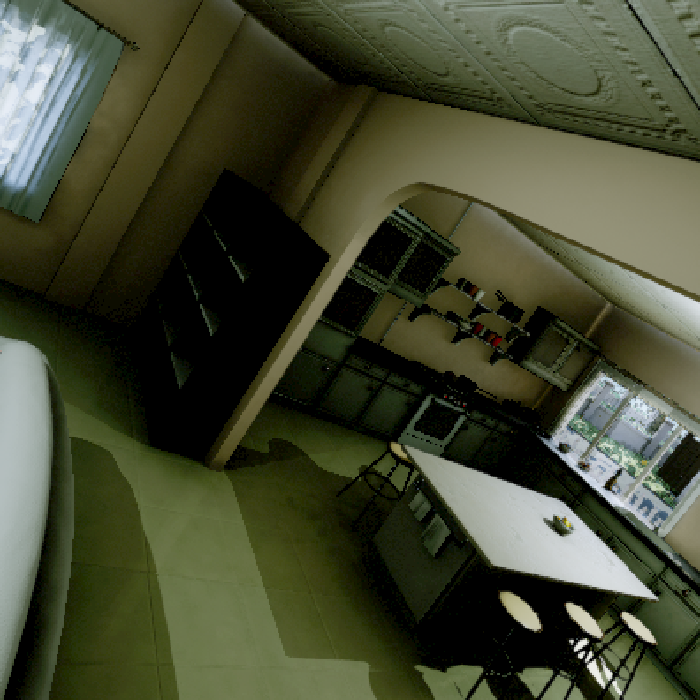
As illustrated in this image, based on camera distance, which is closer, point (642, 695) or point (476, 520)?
point (476, 520)

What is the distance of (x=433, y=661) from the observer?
3.49 m

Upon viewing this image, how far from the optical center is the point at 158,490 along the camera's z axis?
137 inches

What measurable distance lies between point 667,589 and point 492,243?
394cm

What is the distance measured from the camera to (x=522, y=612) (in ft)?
10.6

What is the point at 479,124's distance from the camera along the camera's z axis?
2.93 metres

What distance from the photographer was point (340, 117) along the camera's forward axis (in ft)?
14.0

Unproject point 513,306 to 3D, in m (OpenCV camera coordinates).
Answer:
(1.97, -0.53, 6.64)

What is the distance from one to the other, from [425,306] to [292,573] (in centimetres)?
349

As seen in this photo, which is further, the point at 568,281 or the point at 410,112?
the point at 568,281

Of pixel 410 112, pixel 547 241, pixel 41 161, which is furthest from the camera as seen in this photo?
pixel 547 241

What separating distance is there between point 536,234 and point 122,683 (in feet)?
16.7

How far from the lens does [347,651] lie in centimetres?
316

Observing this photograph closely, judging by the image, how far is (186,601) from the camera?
9.35 ft

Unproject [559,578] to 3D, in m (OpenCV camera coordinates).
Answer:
(1.33, 1.43, 3.52)

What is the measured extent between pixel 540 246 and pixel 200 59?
13.4 feet

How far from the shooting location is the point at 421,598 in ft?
11.7

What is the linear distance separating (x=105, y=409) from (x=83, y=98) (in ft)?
7.62

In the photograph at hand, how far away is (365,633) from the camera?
3366 millimetres

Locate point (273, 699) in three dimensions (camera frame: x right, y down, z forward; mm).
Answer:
(-337, 1572, 2630)

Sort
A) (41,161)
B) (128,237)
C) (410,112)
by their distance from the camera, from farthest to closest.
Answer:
(128,237) → (41,161) → (410,112)

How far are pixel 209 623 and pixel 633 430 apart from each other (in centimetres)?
3189

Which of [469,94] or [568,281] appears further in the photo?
[568,281]
